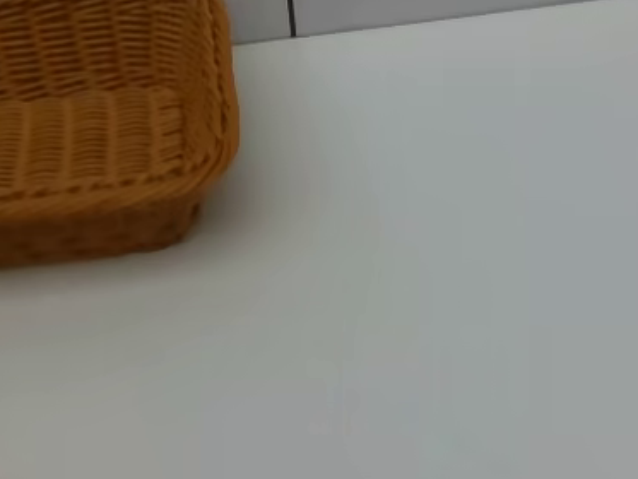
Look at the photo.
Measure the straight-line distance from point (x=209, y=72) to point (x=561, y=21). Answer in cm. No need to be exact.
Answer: 25 centimetres
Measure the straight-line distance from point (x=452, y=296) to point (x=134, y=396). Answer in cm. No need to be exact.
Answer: 16 centimetres
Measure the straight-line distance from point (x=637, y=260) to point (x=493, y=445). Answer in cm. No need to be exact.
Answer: 14 centimetres
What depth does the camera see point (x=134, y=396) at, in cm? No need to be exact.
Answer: 48 centimetres
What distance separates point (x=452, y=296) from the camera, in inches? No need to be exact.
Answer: 20 inches
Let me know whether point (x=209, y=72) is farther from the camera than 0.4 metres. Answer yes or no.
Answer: Yes
